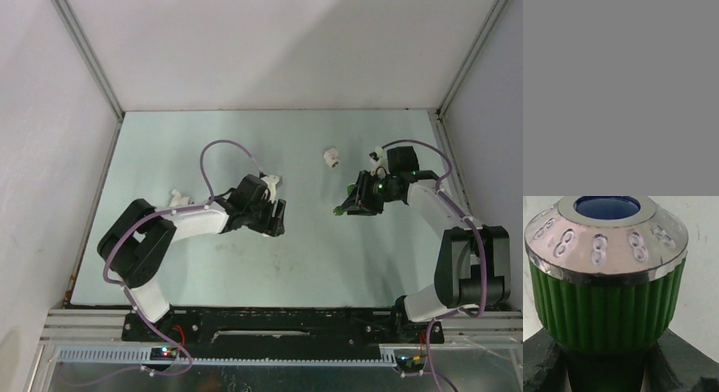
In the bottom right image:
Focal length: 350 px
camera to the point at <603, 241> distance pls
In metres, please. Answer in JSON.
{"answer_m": 0.075}
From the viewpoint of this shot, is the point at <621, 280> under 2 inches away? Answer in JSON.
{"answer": false}
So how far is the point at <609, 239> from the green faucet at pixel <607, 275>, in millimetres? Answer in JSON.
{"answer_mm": 8}
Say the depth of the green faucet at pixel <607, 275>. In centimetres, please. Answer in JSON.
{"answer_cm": 7.3}
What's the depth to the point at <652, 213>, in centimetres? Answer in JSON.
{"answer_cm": 8.3}
